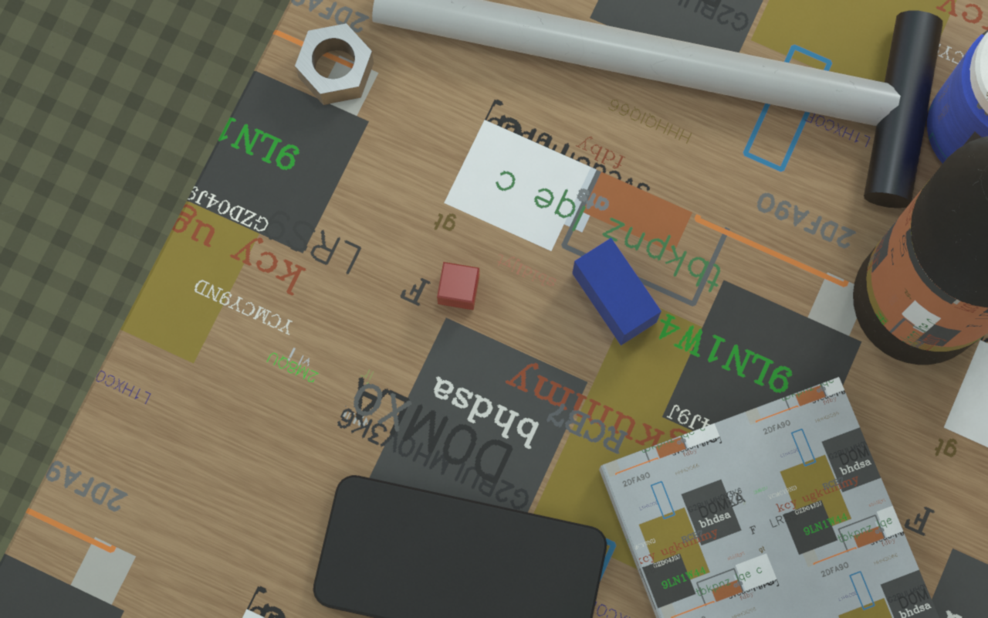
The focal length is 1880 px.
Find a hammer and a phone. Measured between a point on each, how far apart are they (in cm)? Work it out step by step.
Hammer: pixel (719, 72), depth ≈ 106.4 cm
Phone: pixel (452, 557), depth ≈ 102.2 cm
Gap in the image plane ≈ 30.8 cm
Depth gap = 106.4 - 102.2 = 4.2 cm
Straight-line distance = sqrt(gap in the image plane^2 + depth gap^2) = sqrt(30.8^2 + 4.2^2) = 31.1 cm
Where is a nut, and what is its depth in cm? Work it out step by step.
Position in the image: (326, 44)
Opposite edges: (297, 71), (372, 57)
Apparent span = sqrt((372 - 297)^2 + (71 - 57)^2) = 76 px
Physical span ≈ 4.3 cm
Depth = focal length * physical span / apparent span = 1880 * 4.3 / 76 = 106.4 cm
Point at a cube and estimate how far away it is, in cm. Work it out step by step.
Position in the image: (458, 286)
Opposite edges: (454, 307), (461, 265)
Apparent span = sqrt((461 - 454)^2 + (307 - 265)^2) = 43 px
Physical span ≈ 2.4 cm
Depth = focal length * physical span / apparent span = 1880 * 2.4 / 43 = 104.9 cm
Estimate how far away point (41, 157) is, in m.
1.981
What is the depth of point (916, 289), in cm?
93.5
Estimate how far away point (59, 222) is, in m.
1.966
